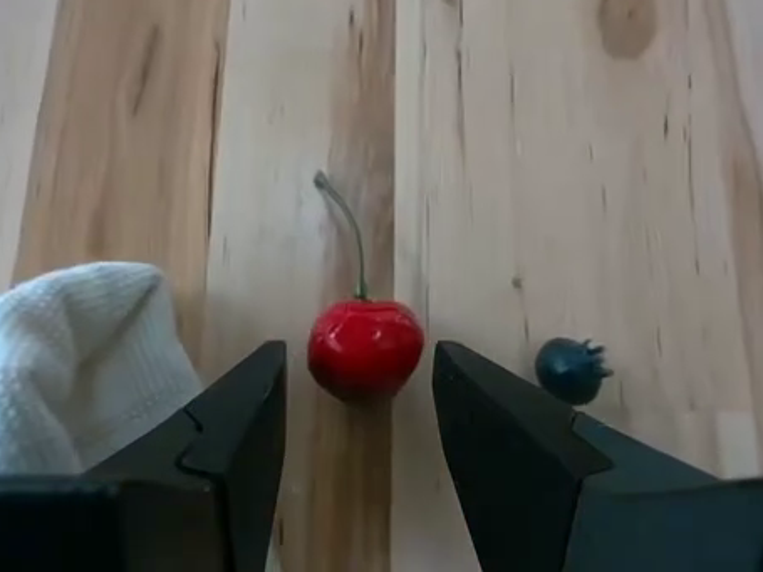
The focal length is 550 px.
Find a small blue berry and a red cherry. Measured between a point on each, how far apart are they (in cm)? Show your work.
Small blue berry: at (570, 369), depth ≈ 11.7 cm
Red cherry: at (364, 346), depth ≈ 11.0 cm
Difference in the image plane ≈ 4.6 cm
Depth difference = 11.7 - 11.0 = 0.7 cm
Total distance = sqrt(difference in the image plane^2 + depth difference^2) = sqrt(4.6^2 + 0.7^2) = 4.7 cm
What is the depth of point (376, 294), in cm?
12.7
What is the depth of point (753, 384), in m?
0.129
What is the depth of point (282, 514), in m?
0.115
